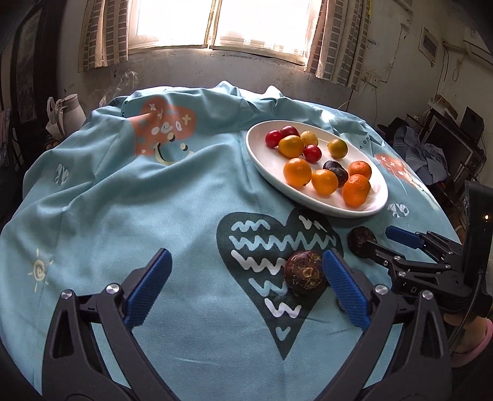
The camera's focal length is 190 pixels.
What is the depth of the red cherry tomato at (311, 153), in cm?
32.0
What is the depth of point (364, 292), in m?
0.067
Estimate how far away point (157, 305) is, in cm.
12.6
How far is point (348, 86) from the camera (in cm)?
79.7
